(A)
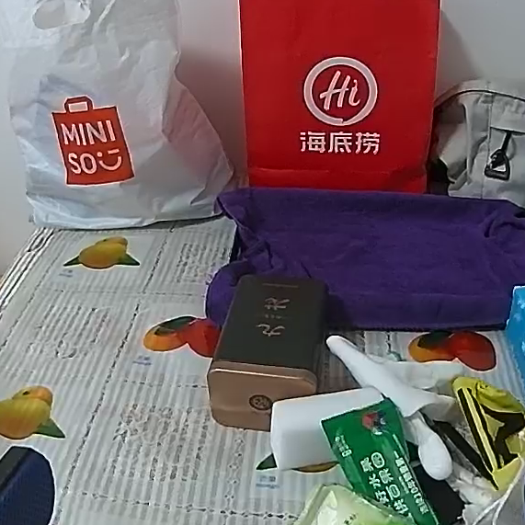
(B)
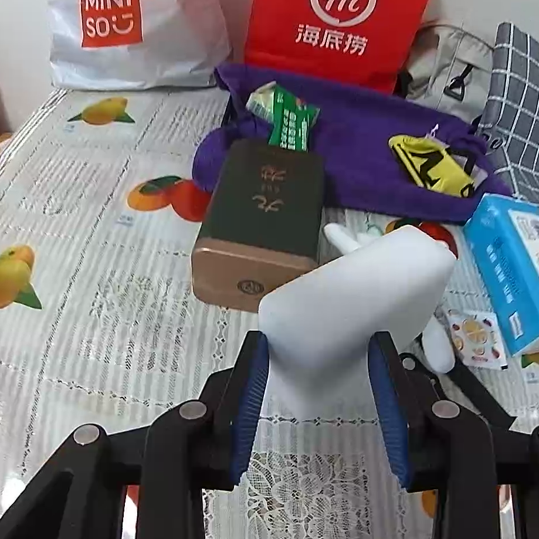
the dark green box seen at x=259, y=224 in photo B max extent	0.13 m
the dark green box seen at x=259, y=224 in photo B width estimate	0.08 m
